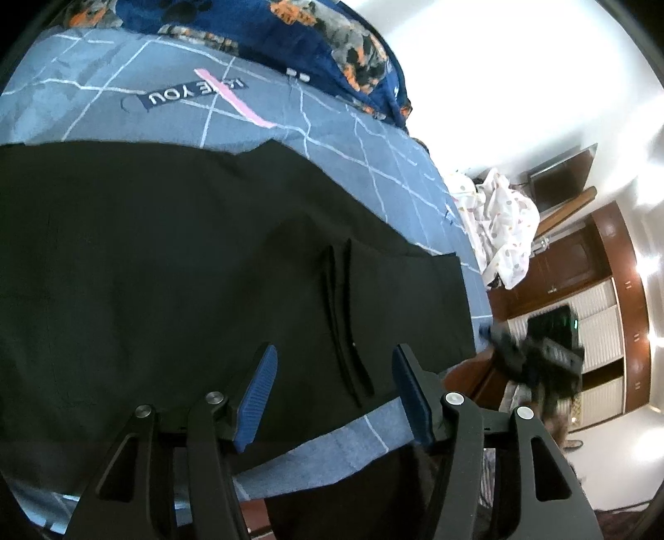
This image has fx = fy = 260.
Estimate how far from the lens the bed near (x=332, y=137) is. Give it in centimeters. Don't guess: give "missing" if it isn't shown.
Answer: 32.0
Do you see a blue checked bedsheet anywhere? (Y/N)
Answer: Y
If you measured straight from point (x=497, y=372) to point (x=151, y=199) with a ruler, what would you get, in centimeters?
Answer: 38.3
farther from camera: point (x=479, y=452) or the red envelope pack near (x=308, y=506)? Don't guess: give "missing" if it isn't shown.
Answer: missing
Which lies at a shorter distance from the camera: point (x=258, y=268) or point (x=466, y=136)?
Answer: point (x=258, y=268)
